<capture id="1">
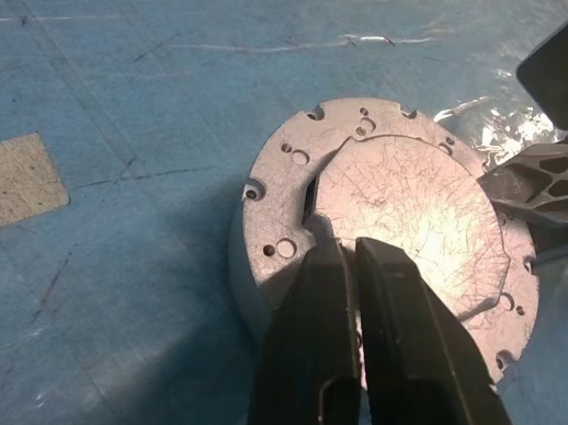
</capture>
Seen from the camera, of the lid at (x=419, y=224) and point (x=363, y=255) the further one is the lid at (x=419, y=224).
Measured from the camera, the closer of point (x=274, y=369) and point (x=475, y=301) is point (x=274, y=369).
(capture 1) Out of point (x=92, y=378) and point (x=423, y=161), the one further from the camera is point (x=423, y=161).
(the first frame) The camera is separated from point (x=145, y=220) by 5 inches.
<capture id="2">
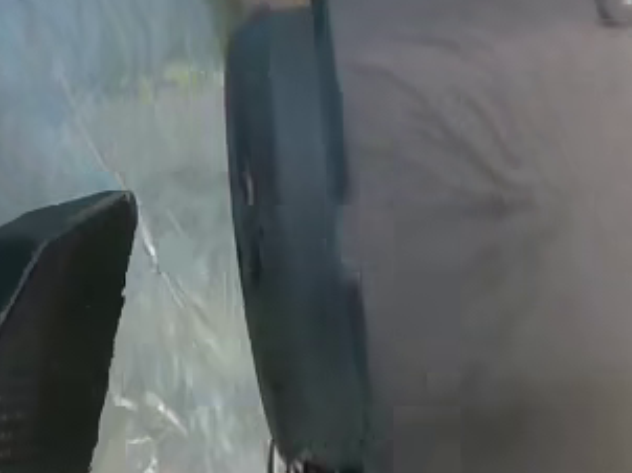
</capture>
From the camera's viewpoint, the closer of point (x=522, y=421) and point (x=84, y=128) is point (x=522, y=421).
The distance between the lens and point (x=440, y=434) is 3 inches.
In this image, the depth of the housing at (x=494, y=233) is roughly 3 inches.
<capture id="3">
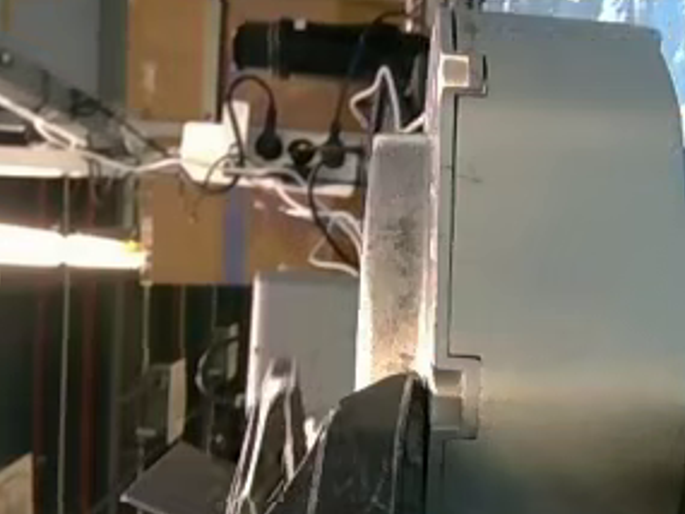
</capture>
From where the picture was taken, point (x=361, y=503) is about 3 inches away.
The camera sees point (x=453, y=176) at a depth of 4 inches.
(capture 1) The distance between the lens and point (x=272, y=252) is 4 inches.
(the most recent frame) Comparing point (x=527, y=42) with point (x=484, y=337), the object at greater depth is point (x=527, y=42).
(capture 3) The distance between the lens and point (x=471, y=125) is 4 inches.
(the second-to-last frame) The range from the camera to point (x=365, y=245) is 3 inches.
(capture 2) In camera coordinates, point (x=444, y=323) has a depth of 3 inches.
